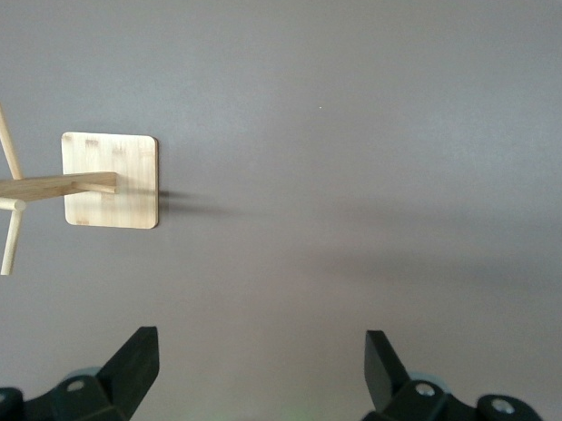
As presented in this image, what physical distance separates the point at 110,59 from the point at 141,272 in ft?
1.209

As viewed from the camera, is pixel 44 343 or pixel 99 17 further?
pixel 44 343

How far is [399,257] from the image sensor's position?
24.72 inches

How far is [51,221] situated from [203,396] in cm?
43.1

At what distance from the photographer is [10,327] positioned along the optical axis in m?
0.658

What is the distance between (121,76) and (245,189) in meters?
0.278

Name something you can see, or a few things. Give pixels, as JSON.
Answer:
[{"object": "wooden peg stand", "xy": [110, 181]}]

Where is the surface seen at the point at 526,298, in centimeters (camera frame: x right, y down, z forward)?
(45.2, 16.2, 63.6)

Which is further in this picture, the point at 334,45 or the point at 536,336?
the point at 536,336

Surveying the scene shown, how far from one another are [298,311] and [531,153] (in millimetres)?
493

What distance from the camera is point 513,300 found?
0.637 m

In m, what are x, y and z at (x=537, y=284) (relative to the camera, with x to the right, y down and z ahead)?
(0.471, 0.136, 0.632)

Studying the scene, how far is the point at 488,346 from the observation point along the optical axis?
25.60 inches

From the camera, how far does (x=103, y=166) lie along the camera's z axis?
23.67 inches

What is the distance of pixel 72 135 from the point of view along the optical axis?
595mm

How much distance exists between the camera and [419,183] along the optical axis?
0.608 m

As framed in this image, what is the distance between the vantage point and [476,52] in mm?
575

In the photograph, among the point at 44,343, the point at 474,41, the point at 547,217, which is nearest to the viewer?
the point at 474,41
